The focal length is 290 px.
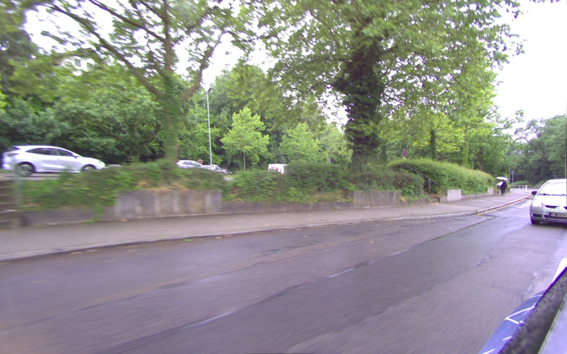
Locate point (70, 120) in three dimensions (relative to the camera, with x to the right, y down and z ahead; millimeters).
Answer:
(-17861, -4383, 25045)

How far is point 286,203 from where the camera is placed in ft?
34.8

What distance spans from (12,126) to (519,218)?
4324cm

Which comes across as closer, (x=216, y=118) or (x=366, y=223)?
(x=366, y=223)

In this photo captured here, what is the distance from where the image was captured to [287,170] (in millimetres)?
11915

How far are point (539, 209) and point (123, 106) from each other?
29.4 meters

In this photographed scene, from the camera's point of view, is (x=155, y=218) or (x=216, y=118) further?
(x=216, y=118)

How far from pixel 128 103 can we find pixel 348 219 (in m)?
25.1

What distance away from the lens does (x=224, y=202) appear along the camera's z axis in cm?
951

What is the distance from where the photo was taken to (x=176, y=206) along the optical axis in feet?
28.5

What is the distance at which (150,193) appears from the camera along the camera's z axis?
27.2 feet

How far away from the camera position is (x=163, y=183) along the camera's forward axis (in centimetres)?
878

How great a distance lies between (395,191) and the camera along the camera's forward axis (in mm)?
13202

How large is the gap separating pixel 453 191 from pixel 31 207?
19.6 meters

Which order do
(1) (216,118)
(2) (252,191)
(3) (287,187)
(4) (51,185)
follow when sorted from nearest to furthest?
1. (4) (51,185)
2. (2) (252,191)
3. (3) (287,187)
4. (1) (216,118)

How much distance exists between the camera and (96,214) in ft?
24.6

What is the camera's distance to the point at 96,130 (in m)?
42.3

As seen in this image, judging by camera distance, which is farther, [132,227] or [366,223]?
[366,223]

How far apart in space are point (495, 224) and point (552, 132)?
92.0 meters

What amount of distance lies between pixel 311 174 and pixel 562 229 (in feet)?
25.7

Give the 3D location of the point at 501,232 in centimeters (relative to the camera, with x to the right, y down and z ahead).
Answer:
(624, 158, 825)

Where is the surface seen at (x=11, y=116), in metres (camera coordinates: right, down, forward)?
(-31.73, -6.48, 34.62)

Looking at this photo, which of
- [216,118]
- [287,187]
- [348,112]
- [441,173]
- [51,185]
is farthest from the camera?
[216,118]
